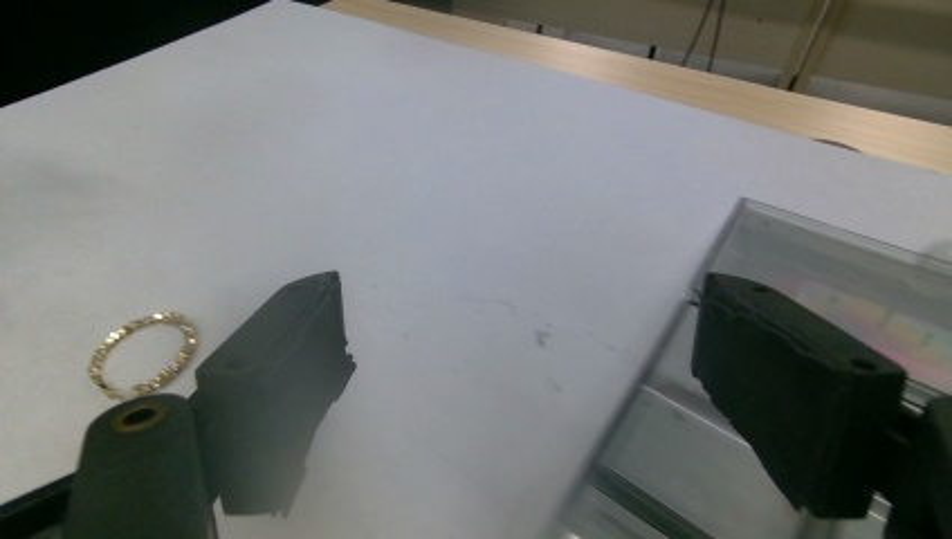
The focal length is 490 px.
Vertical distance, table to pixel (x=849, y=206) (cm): 0.0
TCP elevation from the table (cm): 8.9
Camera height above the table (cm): 17.6
